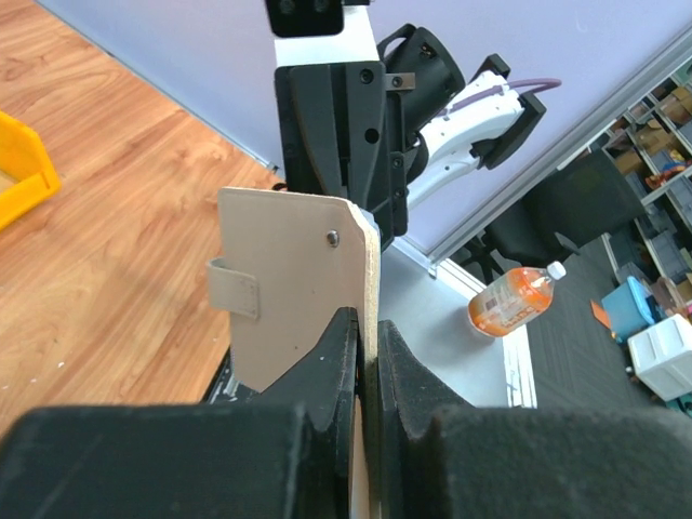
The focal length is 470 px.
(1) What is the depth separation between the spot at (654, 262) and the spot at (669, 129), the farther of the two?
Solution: Roughly 82.7cm.
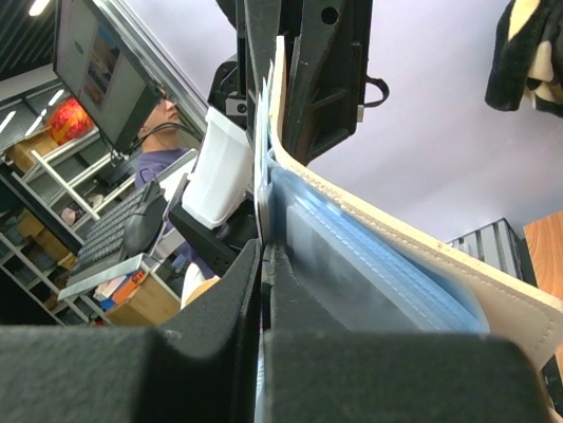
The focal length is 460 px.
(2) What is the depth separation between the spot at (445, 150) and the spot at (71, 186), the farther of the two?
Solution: Roughly 347.2cm.
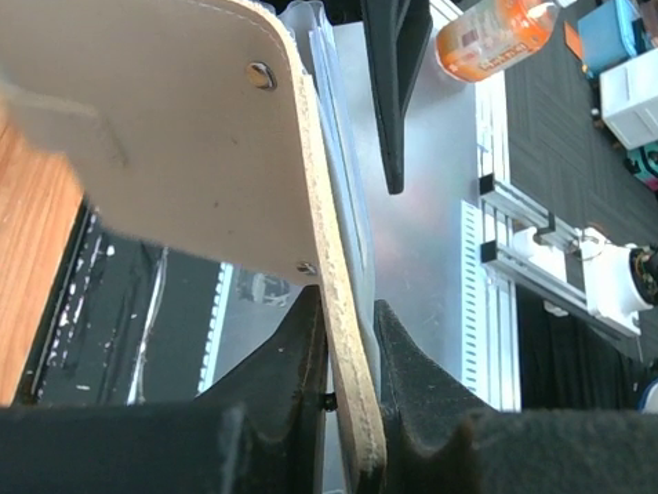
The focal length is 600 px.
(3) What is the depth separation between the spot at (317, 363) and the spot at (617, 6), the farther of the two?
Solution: Roughly 377.6cm.
